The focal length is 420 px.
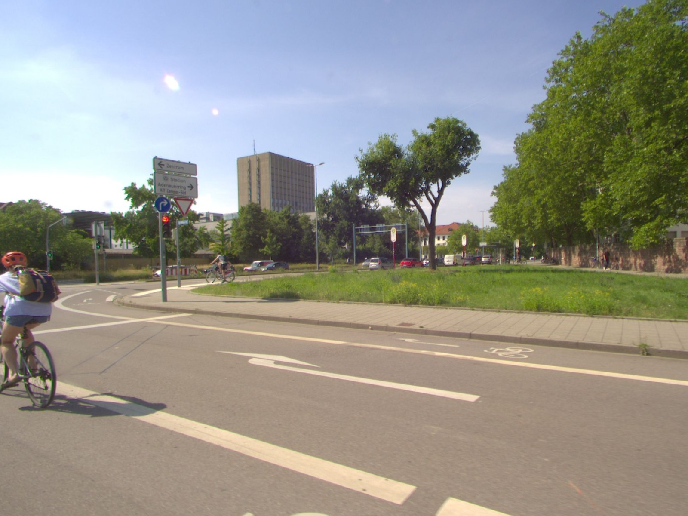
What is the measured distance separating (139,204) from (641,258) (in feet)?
188

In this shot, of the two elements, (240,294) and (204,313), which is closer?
(204,313)

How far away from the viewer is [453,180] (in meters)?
30.6

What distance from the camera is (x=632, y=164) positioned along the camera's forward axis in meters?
23.3

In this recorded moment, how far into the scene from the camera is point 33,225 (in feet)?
147

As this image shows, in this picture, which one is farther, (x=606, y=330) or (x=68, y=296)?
(x=606, y=330)

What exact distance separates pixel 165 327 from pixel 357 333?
484 cm

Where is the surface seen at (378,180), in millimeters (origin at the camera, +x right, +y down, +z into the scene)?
(2490, -5247, 29759)

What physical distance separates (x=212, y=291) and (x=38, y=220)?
37.2 metres

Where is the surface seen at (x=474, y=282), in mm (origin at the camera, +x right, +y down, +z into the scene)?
(5799, 1043, 18305)

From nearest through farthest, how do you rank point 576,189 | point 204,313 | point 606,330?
point 606,330
point 204,313
point 576,189

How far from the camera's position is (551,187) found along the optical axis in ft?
122

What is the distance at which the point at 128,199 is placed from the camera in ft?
190

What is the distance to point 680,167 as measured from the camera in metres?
27.9

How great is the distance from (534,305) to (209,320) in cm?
872

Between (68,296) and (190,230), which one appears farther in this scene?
(190,230)

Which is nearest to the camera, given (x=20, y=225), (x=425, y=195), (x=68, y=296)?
(x=68, y=296)

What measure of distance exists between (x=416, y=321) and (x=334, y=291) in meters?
6.79

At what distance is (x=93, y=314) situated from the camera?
44.3 ft

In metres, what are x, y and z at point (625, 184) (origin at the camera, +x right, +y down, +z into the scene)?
(16.25, -4.09, 23.50)

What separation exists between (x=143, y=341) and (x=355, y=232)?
7054 centimetres

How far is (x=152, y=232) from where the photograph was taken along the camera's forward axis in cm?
5672

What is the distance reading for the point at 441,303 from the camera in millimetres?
12225
